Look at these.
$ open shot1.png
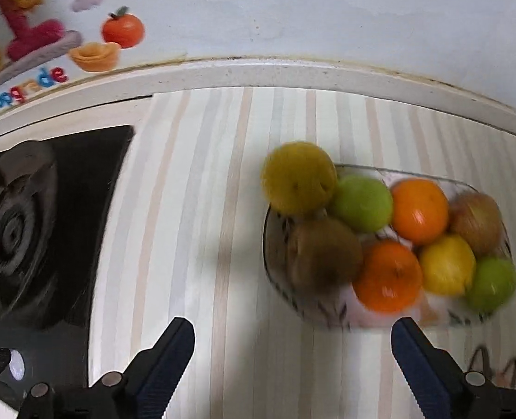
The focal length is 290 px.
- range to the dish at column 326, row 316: 0.22 m
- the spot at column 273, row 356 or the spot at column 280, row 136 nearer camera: The spot at column 273, row 356
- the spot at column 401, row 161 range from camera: 0.31 m
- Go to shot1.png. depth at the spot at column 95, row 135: 0.35 m
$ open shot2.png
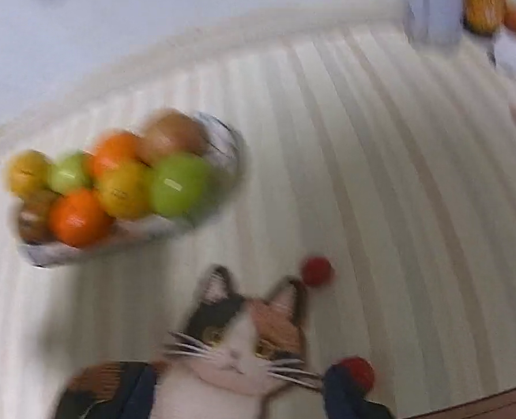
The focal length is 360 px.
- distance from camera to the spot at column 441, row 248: 0.27 m
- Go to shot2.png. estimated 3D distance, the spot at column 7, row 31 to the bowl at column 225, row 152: 0.38 m
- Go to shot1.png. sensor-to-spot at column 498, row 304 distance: 0.19 m
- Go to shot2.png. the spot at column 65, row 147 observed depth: 0.48 m
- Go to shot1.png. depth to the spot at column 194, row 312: 0.25 m
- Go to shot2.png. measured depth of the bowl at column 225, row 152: 0.35 m
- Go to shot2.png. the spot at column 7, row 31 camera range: 0.37 m
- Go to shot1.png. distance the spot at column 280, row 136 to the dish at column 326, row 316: 0.21 m
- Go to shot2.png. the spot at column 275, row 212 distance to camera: 0.33 m
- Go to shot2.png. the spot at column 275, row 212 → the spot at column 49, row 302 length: 0.26 m
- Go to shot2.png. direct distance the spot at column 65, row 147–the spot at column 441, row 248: 0.50 m
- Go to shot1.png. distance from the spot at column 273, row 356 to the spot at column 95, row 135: 0.37 m
